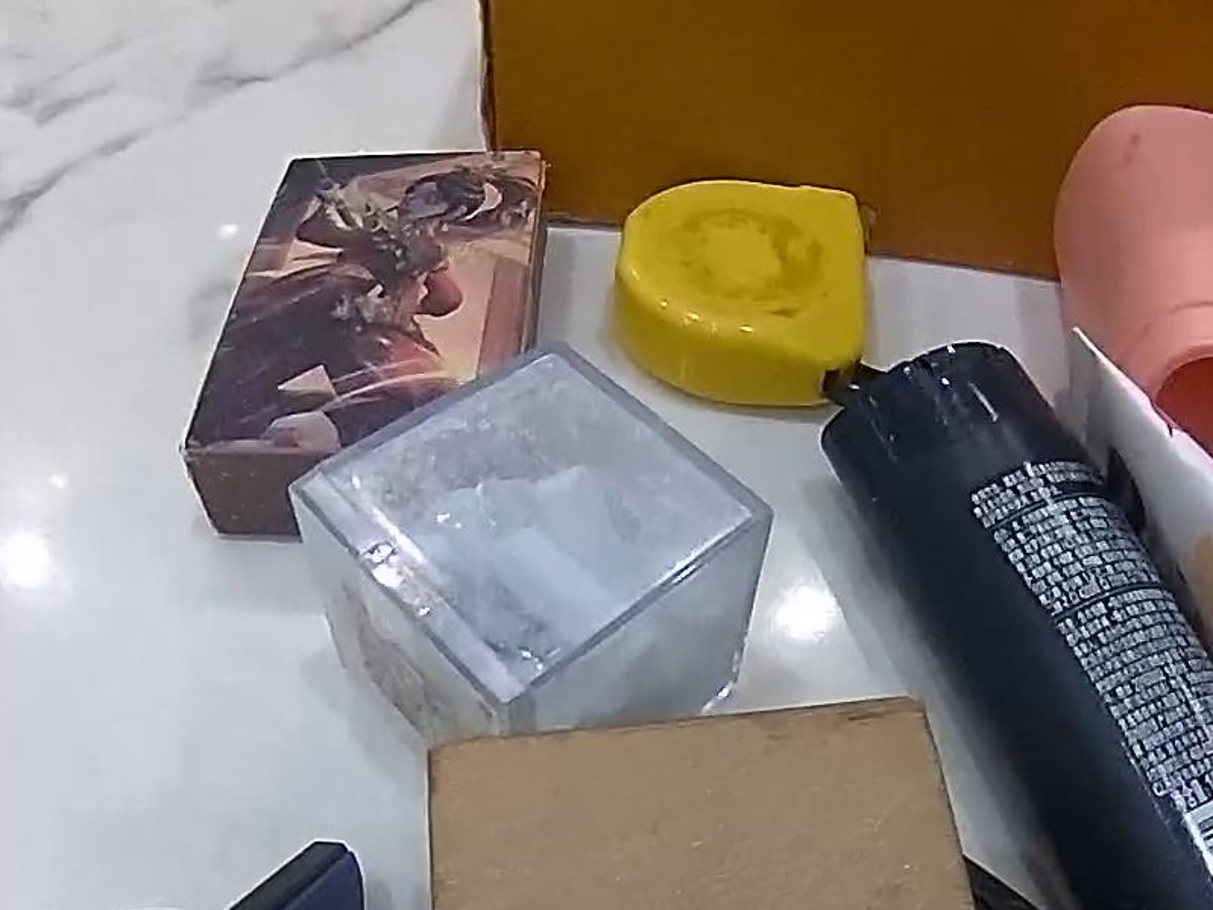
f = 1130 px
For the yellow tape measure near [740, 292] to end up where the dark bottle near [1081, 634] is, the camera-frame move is 0.044 m right, 0.061 m down and 0.052 m back.
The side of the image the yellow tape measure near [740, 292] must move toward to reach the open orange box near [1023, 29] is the right.
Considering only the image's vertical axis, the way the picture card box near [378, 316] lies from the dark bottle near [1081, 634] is up.
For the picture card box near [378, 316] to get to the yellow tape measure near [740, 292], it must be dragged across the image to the right.
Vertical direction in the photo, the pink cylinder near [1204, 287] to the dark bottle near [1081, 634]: down.
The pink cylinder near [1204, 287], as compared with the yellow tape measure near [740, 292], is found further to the right in the image.
